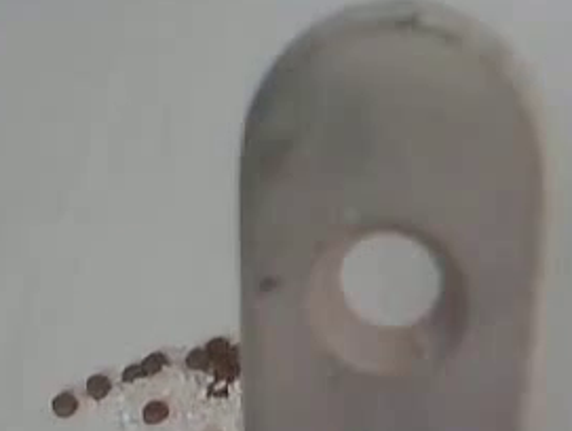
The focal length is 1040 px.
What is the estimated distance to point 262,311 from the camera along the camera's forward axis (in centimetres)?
8.6

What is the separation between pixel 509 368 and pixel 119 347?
0.28 meters

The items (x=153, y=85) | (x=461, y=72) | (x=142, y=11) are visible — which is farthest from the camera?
(x=142, y=11)

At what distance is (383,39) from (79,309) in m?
0.30

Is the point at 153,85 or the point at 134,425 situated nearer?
the point at 134,425

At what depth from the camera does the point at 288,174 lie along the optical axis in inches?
3.22

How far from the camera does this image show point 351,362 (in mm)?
85

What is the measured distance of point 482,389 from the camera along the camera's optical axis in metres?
0.08

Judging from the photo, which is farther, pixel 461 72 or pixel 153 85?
pixel 153 85

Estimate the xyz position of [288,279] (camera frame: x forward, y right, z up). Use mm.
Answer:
(84, 0, -5)

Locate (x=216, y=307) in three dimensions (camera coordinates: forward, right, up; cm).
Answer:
(36.2, -2.4, -3.2)

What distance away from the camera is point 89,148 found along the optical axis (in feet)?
1.43

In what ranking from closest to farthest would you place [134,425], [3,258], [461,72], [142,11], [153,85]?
[461,72] → [134,425] → [3,258] → [153,85] → [142,11]

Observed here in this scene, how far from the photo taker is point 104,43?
49.7 cm

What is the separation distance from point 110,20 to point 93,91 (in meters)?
0.06

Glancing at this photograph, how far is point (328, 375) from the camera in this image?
86 mm

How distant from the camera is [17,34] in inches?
19.96

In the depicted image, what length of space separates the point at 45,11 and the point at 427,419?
18.51 inches

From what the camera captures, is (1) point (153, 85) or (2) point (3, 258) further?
(1) point (153, 85)

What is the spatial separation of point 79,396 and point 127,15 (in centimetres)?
23.5

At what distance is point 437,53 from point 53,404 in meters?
0.28

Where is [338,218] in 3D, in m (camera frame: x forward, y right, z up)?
(0.082, 0.004, 0.000)

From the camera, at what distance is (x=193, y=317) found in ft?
1.18
